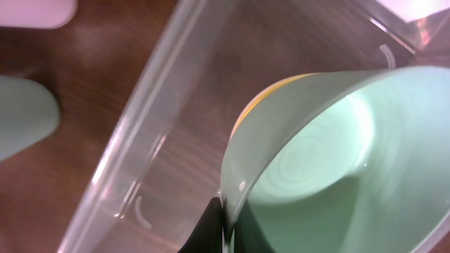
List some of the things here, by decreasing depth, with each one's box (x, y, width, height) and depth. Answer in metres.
- clear plastic bin: [58, 0, 356, 253]; 0.230 m
- clear plastic bin: [354, 0, 96, 53]; 0.195 m

